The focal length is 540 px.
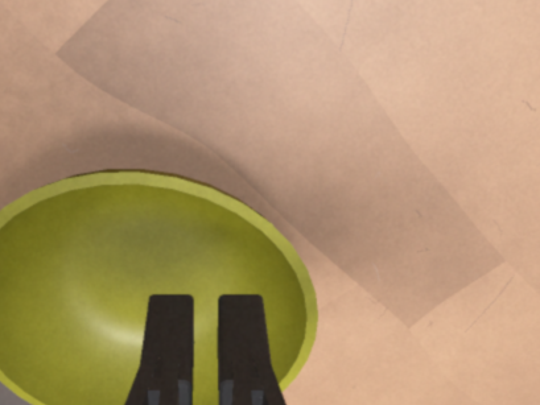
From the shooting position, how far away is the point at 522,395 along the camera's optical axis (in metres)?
0.211

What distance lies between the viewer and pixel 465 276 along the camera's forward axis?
0.178 meters

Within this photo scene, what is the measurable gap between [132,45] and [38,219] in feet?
0.168

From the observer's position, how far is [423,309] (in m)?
0.184

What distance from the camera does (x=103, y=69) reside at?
0.133 metres

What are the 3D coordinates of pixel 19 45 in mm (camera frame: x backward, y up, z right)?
(-128, 38, -61)

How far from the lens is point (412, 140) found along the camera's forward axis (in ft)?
0.495

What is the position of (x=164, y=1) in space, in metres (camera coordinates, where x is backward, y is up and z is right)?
(-0.127, 0.046, -0.025)

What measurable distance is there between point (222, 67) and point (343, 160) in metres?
0.042

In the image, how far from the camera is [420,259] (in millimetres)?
173

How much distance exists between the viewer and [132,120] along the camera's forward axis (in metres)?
0.141

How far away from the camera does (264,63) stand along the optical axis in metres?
0.136
